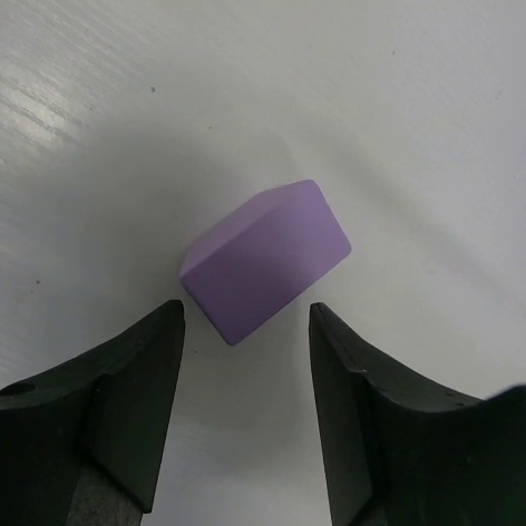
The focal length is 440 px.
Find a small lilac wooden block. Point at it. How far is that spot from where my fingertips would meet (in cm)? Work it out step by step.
Where the fingertips would meet: at (244, 312), depth ≈ 14.9 cm
Small lilac wooden block: at (275, 245), depth ≈ 13.5 cm
Forward = object depth - fingertip depth = 13.5 - 14.9 = -1.4 cm
Right of the fingertips ≈ 1.0 cm
Down from the fingertips ≈ -2.2 cm
Straight-line distance = √(forward² + right² + down²) = √((-1.4)² + 1.0² + (-2.2)²) = 2.8 cm
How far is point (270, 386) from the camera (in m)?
0.173
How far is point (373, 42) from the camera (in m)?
0.164
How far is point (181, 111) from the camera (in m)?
0.143
